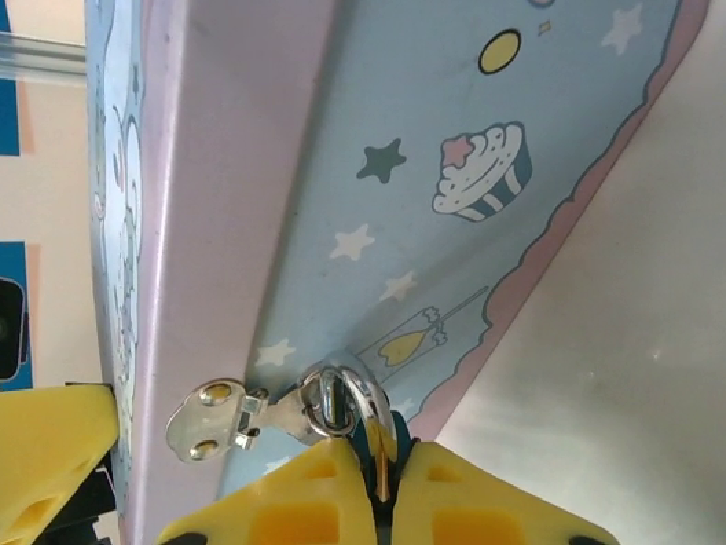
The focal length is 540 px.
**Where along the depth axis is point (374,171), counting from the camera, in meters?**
0.076 meters.

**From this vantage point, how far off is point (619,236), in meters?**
0.094 meters.

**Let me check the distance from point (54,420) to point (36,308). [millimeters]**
607 millimeters.

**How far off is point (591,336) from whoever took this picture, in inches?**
3.9 inches.

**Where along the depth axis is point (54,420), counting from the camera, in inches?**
5.5 inches.

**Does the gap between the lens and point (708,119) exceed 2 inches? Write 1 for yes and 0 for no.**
1

